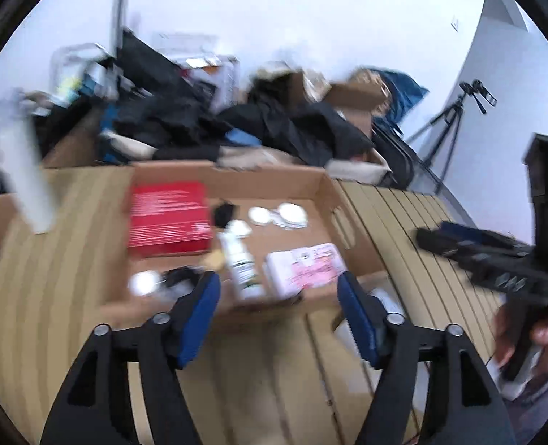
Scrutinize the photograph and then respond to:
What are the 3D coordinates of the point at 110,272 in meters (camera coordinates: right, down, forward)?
(-0.210, 0.065, 0.224)

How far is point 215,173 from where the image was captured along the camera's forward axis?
1.040 feet

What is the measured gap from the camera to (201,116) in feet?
1.452

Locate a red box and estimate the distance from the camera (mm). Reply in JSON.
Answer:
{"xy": [169, 217], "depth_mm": 259}

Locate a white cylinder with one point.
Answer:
(25, 175)

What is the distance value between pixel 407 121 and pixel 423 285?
3.327 ft

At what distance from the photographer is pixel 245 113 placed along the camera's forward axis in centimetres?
60.1

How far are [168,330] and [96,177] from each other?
40.6cm

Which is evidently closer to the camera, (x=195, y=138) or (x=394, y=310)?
(x=394, y=310)

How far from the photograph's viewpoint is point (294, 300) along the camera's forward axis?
21.0 cm

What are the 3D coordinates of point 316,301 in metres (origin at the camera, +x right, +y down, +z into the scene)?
(0.045, 0.084, 0.223)

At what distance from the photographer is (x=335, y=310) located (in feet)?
0.896

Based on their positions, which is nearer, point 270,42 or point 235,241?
point 235,241

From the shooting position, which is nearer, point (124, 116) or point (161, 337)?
point (161, 337)

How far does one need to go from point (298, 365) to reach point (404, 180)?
560 mm

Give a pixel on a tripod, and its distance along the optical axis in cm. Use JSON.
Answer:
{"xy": [439, 142], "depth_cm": 85.5}

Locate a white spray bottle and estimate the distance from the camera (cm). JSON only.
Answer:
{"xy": [240, 264], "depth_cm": 25.4}

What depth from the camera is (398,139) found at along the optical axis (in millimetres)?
773

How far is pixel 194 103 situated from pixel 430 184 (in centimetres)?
115.6

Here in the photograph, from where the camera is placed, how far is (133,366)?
0.163m

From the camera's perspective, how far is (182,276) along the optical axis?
0.240 m
